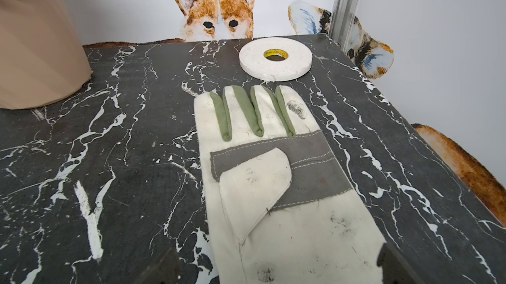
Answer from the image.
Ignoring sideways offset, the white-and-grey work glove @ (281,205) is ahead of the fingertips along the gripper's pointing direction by 3.1 inches.
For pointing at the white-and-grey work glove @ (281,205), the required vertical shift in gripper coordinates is down.
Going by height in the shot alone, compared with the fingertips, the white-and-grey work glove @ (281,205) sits higher.
